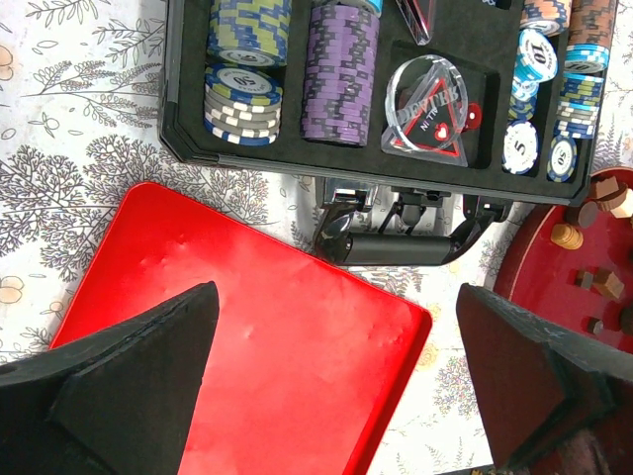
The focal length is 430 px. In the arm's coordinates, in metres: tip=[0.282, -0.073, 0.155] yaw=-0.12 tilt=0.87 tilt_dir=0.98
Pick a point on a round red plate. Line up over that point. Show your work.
Round red plate: at (535, 279)
Where the gripper would land: (235, 246)
Gap right in the image: about 0.293 m
Gap up in the image: about -0.049 m
Image right, in the arm's axes = (cos(yaw), sin(yaw)) = (cos(-0.12), sin(-0.12)) = (0.993, -0.120)
Image up, in the arm's axes = (-sin(yaw), cos(yaw)) = (0.120, 0.993)
Move = gap right * image right + gap up * image up = 0.293 * (0.993, -0.120) + (-0.049) * (0.120, 0.993) = (0.285, -0.084) m
Target = tip + move = (0.282, -0.073) + (0.285, -0.084) = (0.567, -0.157) m
Distance to move = sqrt(0.285^2 + (-0.084)^2) = 0.297 m
Already lined up (within 0.02 m)? 0.297 >= 0.02, so no
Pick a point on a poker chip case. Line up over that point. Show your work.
Poker chip case: at (477, 27)
Where the gripper would land: (235, 246)
Gap right in the image: about 0.148 m
Gap up in the image: about 0.144 m
Image right, in the arm's axes = (cos(yaw), sin(yaw)) = (cos(-0.12), sin(-0.12)) = (0.993, -0.120)
Image up, in the arm's axes = (-sin(yaw), cos(yaw)) = (0.120, 0.993)
Move = gap right * image right + gap up * image up = 0.148 * (0.993, -0.120) + 0.144 * (0.120, 0.993) = (0.164, 0.125) m
Target = tip + move = (0.282, -0.073) + (0.164, 0.125) = (0.446, 0.052) m
Distance to move = sqrt(0.164^2 + 0.125^2) = 0.206 m
Already lined up (within 0.02 m)? 0.206 >= 0.02, so no
